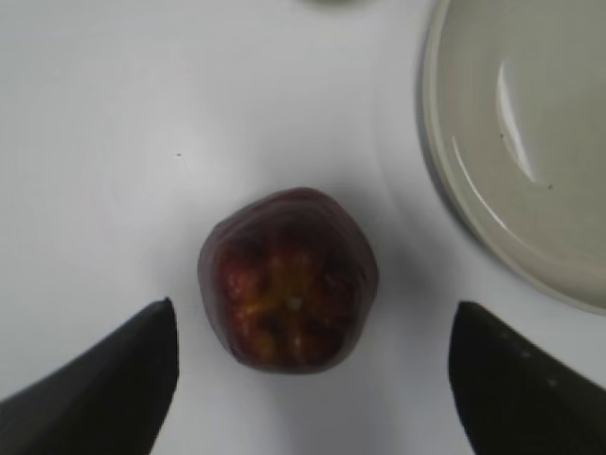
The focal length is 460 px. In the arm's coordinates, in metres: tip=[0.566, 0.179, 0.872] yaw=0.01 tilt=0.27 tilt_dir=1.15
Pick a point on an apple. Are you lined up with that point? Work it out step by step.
Apple: at (289, 279)
Going straight down, the gripper lands at: (300, 299)
Error right in the picture: about -0.003 m
Error up in the picture: about 0.006 m
Picture right, in the arm's axes = (cos(yaw), sin(yaw)) = (cos(0.01), sin(0.01)) = (1.000, 0.010)
Picture up, in the arm's axes = (-sin(yaw), cos(yaw)) = (-0.010, 1.000)
Move = error right * picture right + error up * picture up = -0.003 * (1.000, 0.010) + 0.006 * (-0.010, 1.000) = (-0.003, 0.006) m
New position = tip + move = (0.566, 0.179) + (-0.003, 0.006) = (0.563, 0.185) m
Length of the move = sqrt((-0.003)^2 + 0.006^2) = 0.007 m
Lined up (within 0.02 m)? 0.007 < 0.02, so yes
